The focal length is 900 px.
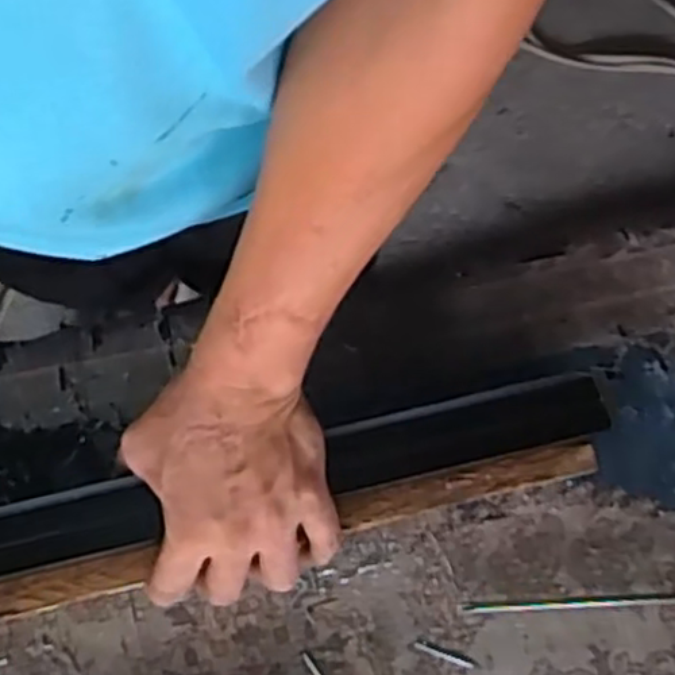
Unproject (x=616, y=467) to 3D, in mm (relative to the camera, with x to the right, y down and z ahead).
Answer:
(169, 78, 562)

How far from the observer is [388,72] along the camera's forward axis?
1.019 ft

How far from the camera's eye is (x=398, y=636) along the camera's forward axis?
545 mm

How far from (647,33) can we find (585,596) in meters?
1.179

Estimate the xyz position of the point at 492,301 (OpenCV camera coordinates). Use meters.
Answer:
(0.098, -0.024, 0.575)

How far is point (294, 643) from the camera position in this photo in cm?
54.2

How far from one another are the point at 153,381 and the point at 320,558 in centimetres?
15.3

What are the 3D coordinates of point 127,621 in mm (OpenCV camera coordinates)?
(-123, 164, 539)

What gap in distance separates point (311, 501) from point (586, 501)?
187 millimetres

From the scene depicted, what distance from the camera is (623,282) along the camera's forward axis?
0.589 meters

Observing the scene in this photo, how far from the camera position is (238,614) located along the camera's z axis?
54.3cm

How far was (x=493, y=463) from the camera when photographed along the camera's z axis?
1.712ft

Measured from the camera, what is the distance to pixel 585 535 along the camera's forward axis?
559mm

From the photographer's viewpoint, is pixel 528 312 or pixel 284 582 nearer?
pixel 284 582

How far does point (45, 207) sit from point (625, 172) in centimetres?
115.9

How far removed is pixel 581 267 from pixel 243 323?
26.0 cm

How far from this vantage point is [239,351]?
0.436 metres

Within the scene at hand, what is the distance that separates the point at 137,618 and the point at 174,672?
0.122ft

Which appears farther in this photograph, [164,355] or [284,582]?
[164,355]

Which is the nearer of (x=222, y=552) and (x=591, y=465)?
(x=222, y=552)

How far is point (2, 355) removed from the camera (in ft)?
1.839
